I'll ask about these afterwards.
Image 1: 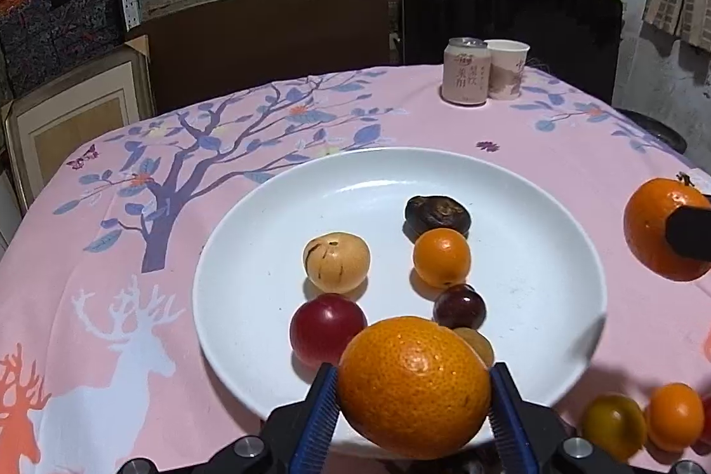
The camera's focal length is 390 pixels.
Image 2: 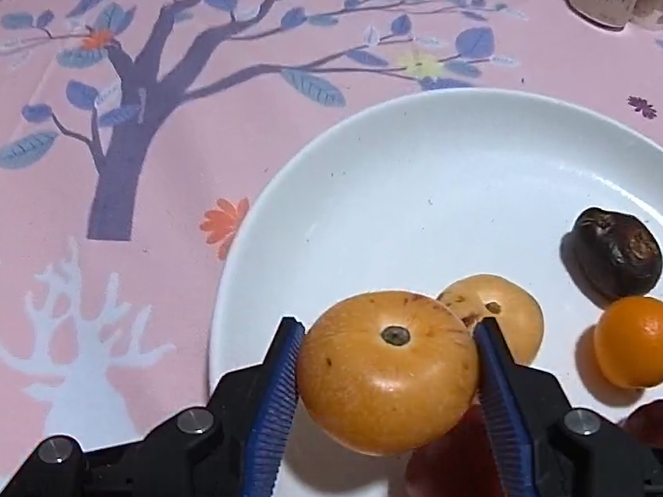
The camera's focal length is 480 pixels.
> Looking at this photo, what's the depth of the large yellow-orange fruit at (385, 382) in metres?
About 0.096 metres.
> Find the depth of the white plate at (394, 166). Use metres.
I'd say 0.213 metres.
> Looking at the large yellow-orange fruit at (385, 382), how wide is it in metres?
Around 0.041 metres, I'd say.
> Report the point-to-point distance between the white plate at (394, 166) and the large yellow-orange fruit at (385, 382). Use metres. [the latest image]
Estimated: 0.130 metres.
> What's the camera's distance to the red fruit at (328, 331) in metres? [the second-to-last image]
0.186 metres, roughly.
